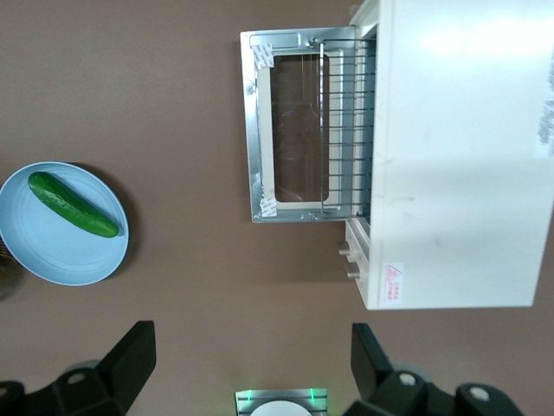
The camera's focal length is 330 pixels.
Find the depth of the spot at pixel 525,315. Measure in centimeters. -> 64.4 cm.
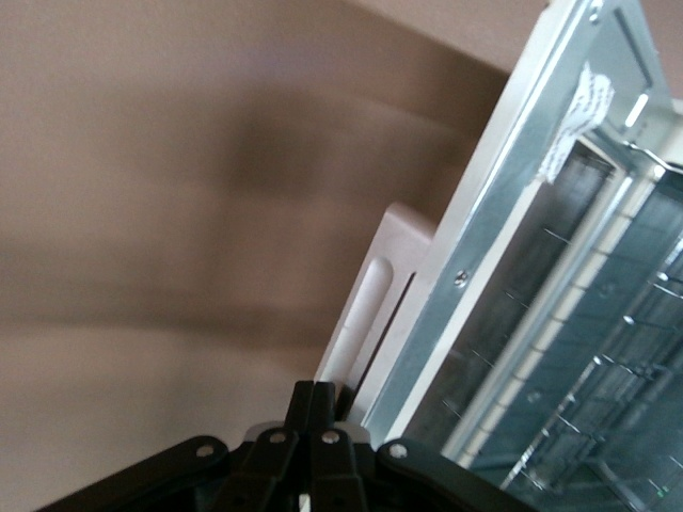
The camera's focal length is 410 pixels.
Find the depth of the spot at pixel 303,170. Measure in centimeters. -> 19.5 cm.
